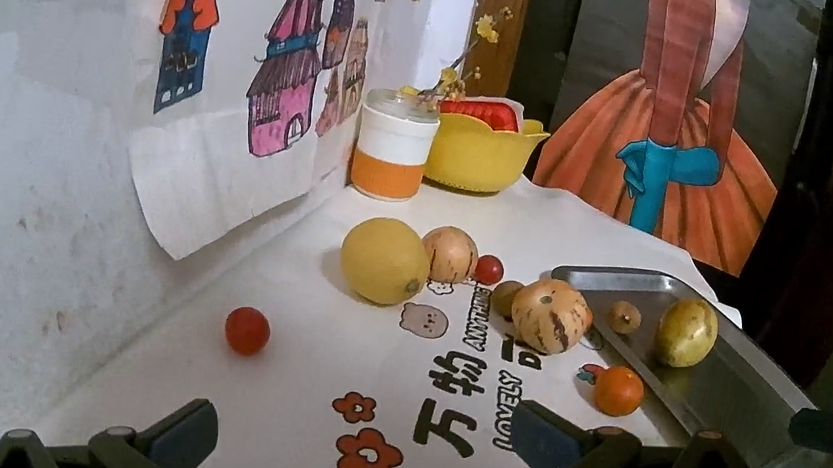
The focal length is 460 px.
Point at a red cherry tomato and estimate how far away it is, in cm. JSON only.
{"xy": [248, 328], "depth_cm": 23.0}
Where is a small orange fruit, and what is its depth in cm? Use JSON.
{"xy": [619, 392], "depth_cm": 24.2}
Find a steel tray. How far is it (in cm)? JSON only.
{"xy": [739, 395], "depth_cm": 28.0}
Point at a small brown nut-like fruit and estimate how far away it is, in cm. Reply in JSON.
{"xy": [623, 317], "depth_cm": 32.3}
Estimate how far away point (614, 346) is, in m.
0.30
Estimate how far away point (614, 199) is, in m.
0.86
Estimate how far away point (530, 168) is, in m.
0.89
